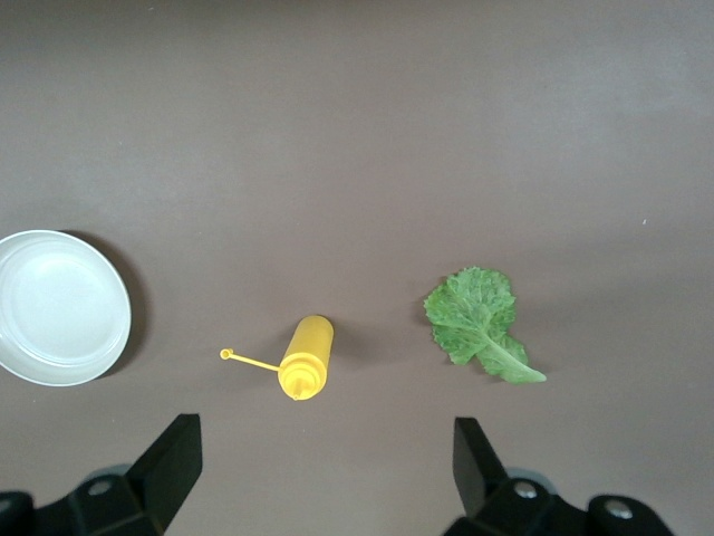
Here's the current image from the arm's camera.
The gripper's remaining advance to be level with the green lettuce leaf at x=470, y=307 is 14 in.
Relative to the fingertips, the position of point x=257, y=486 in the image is lower.
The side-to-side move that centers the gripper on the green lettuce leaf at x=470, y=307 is 6 in to the right.
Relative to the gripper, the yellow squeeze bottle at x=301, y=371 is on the left.
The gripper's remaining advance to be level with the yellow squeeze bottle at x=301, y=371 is 9 in.
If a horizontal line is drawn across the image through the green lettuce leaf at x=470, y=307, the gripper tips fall below it.
